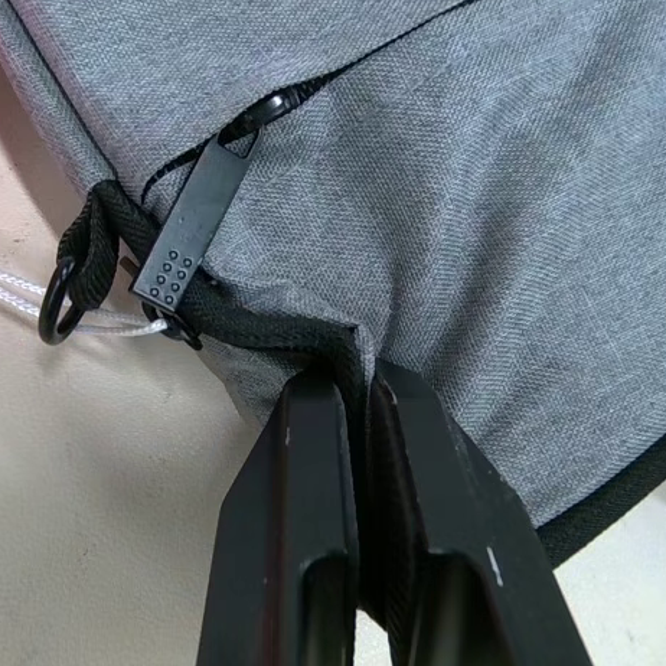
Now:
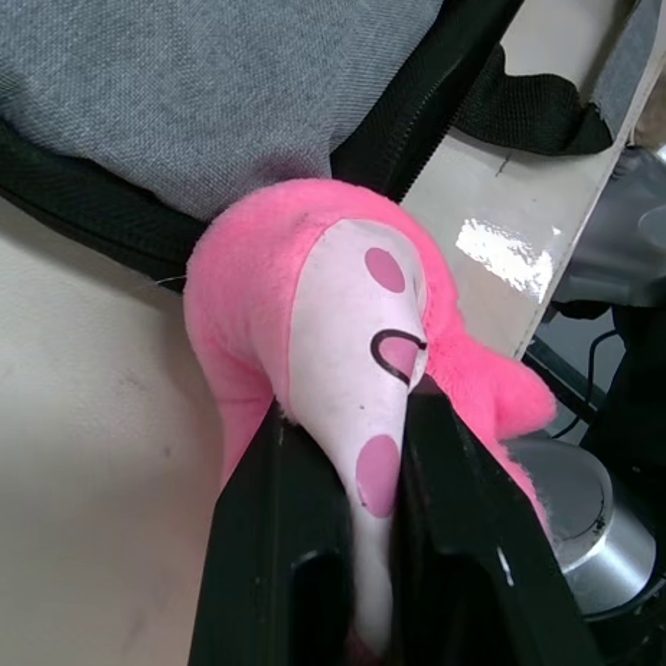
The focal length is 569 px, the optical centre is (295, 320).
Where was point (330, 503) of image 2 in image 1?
on the gripper
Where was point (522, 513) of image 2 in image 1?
on the gripper
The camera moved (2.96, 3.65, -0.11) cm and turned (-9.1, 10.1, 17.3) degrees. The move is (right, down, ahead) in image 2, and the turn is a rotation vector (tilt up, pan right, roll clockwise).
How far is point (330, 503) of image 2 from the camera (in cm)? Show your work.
Same point in image 1: it moves with the camera, so can't triangulate
Estimated depth: about 6.1 cm
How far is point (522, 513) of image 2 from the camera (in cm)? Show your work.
Same point in image 1: it moves with the camera, so can't triangulate
Estimated depth: about 6.2 cm
